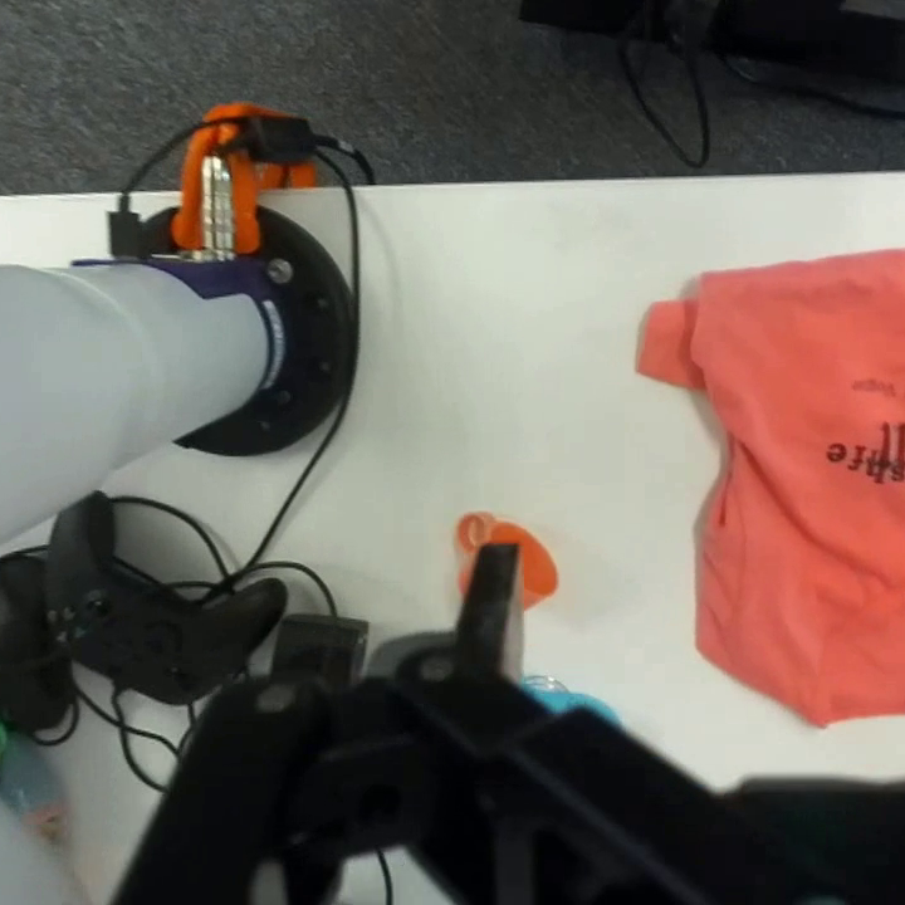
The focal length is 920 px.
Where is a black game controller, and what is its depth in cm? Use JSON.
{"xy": [167, 649], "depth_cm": 56.6}
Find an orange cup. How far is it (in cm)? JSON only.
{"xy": [475, 526], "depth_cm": 60.9}
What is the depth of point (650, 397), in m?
0.584
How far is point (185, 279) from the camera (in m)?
0.473
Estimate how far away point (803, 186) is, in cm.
55.0
